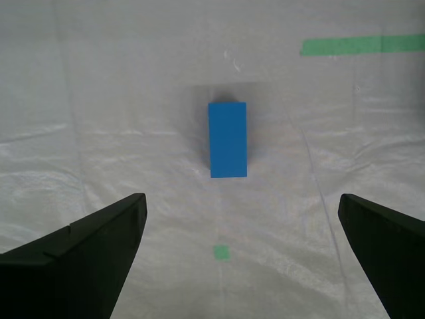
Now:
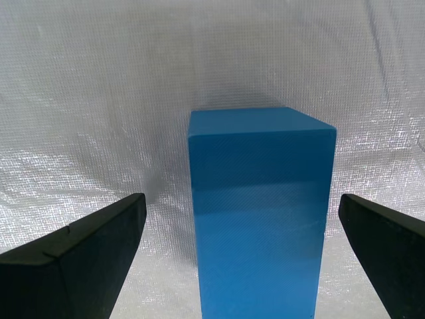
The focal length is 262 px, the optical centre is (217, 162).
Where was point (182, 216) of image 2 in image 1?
[204, 144]
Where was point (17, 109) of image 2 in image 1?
[153, 103]
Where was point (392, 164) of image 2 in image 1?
[281, 125]
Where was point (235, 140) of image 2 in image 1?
[219, 105]
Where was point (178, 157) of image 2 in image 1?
[203, 120]
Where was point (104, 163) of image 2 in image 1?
[178, 122]
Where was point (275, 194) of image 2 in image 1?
[231, 121]
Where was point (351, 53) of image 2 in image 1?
[259, 86]
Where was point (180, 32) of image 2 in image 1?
[206, 80]
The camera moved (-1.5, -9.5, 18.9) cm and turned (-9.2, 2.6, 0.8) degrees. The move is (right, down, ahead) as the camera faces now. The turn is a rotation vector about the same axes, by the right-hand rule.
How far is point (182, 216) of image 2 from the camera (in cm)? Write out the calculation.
Same point in image 1: (204, 144)
Lens distortion: small
Without the rotation = (204, 144) rotated by (9.2, -2.6, -0.8) degrees = (191, 101)
Shift in y = 101 − 216 = -115 px
Pixels from centre = 101 − 162 = -61 px
Depth = (focal length × move down − pixels from centre × move ahead) / shift = (262 × (-9.5) − (-61) × 18.9) / (-115) = (-2489 − (-1152.9)) / (-115) = -1336.1 / (-115) = 11.6 cm
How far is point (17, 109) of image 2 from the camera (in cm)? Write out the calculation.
Same point in image 1: (153, 103)
Lens distortion: small
Without the rotation = (153, 103) rotated by (9.2, -2.6, -0.8) degrees = (135, 57)
Shift in x = 135 − 17 = 118 px
Pixels from centre = 135 − 217 = -82 px
Depth = (focal length × move right − pixels from centre × move ahead) / shift = (262 × (-1.5) − (-82) × 18.9) / 118 = (-393 − (-1549.8)) / 118 = 1156.8 / 118 = 9.8 cm
